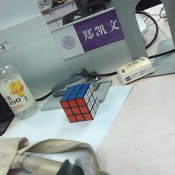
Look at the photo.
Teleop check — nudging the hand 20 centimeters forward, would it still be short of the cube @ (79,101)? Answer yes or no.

Yes

